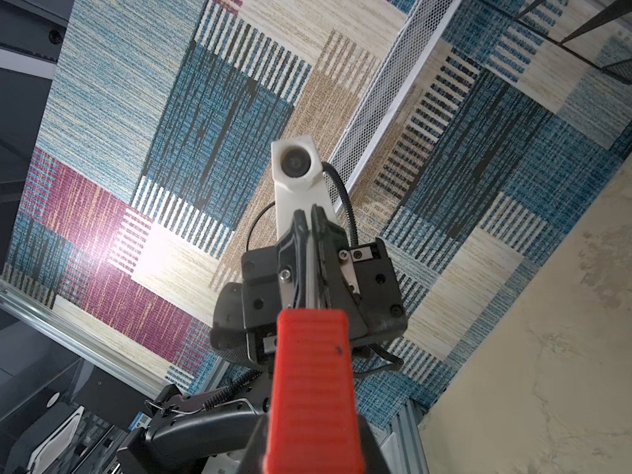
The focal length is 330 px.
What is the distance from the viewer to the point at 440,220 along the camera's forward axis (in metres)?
0.62

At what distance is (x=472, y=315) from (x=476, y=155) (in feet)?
0.95

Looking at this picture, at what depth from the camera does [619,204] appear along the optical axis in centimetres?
47.5

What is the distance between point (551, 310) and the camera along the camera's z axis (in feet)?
1.60

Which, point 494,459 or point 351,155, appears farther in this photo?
point 351,155

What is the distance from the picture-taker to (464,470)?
476 mm

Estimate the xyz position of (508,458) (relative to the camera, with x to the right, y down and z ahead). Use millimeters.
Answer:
(252, 273, 423)

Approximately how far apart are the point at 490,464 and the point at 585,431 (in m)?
0.14

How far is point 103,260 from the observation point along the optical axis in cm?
70.1

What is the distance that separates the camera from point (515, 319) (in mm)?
546

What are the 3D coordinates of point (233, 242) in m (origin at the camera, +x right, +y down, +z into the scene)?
(-0.171, 0.011, 0.670)

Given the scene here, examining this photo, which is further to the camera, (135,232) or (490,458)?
(135,232)

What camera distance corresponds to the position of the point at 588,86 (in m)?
0.56

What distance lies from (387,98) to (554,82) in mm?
283

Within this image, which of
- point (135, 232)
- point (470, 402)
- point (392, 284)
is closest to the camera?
point (392, 284)

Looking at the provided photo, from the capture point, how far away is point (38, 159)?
66.4 cm

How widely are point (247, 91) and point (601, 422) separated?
26.14 inches

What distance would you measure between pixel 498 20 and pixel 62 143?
82.7 centimetres

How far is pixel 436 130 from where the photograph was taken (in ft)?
1.95

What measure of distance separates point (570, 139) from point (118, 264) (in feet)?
2.96

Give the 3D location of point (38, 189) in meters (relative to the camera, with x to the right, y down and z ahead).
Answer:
(-0.582, -0.091, 0.679)

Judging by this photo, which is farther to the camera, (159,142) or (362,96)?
(159,142)

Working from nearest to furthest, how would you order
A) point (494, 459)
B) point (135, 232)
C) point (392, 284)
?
point (392, 284)
point (494, 459)
point (135, 232)
